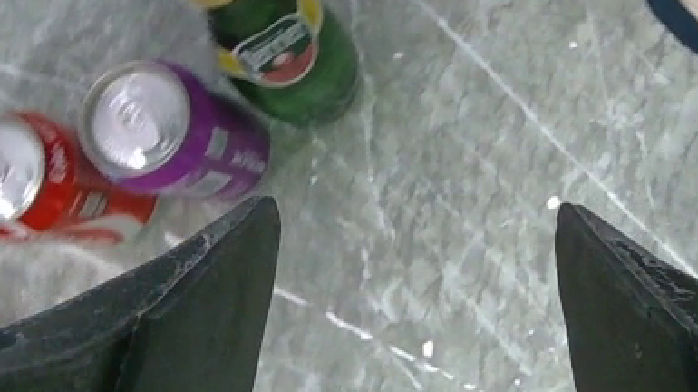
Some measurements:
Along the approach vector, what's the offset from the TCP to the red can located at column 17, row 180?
0.112 m

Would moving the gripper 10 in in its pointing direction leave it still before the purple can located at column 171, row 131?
no

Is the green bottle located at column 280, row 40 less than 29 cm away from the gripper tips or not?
yes

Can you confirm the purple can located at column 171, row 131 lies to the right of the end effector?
no

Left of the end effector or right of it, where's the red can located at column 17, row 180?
left

